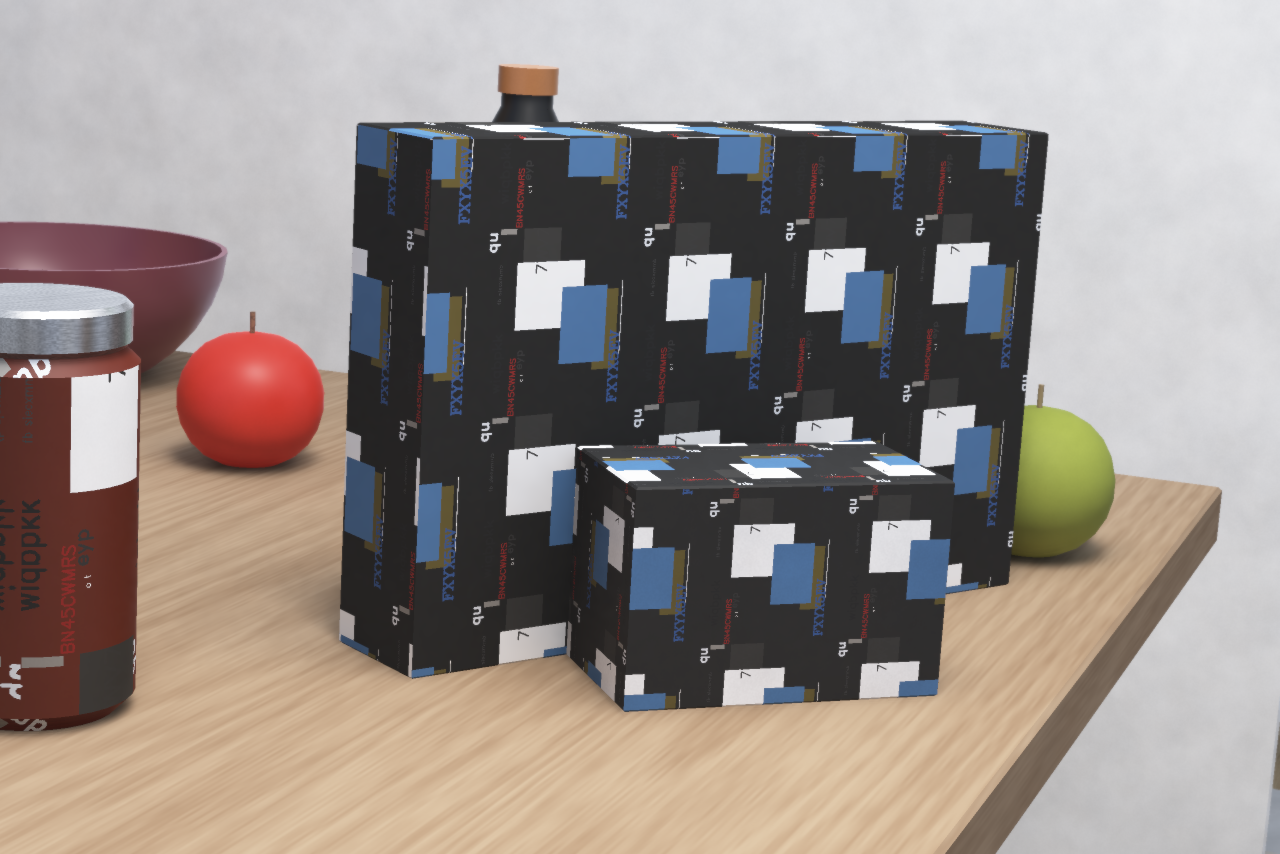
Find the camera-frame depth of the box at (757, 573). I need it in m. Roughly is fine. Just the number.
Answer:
0.86
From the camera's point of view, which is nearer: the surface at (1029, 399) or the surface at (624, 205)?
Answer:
surface at (624, 205)
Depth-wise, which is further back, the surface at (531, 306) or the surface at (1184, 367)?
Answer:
surface at (1184, 367)
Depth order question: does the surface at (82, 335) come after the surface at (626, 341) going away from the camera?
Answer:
nope
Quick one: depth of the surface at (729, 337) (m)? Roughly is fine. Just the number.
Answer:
0.93
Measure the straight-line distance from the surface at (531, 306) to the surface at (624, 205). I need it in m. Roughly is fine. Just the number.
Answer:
0.05
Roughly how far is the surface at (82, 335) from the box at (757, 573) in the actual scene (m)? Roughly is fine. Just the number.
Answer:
0.24
